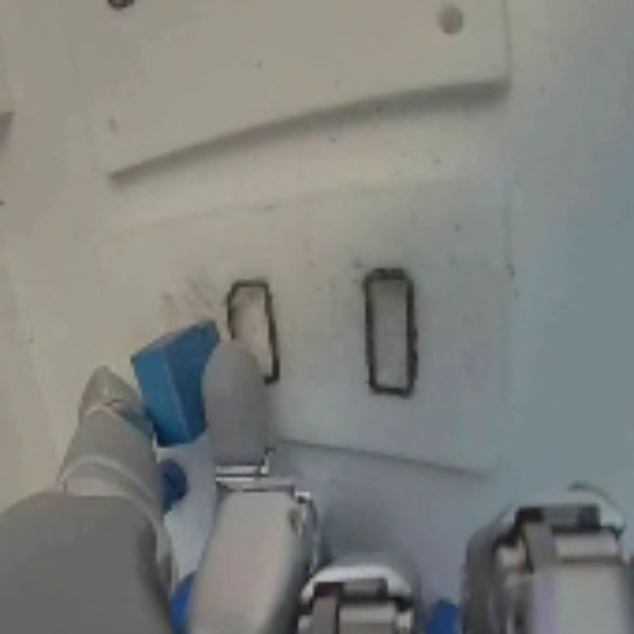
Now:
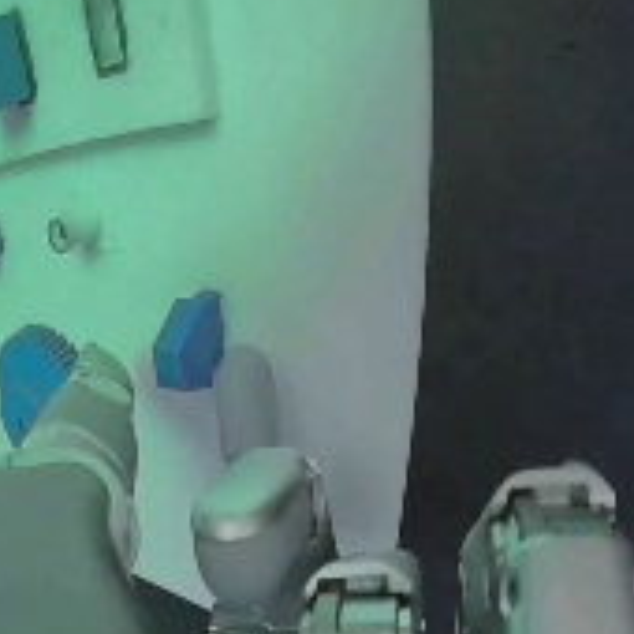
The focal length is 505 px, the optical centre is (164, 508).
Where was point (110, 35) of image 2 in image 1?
[395, 355]
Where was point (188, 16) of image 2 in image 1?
[496, 368]
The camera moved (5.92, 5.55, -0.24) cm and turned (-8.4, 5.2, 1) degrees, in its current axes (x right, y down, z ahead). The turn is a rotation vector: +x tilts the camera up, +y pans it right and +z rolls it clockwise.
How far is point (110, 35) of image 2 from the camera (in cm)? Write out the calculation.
In image 1: (395, 355)
Lens distortion: too large to triangulate
Estimated depth ≈ 11.2 cm
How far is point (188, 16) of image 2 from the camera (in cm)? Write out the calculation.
In image 1: (496, 368)
Lens distortion: too large to triangulate
Estimated depth ≈ 10.1 cm
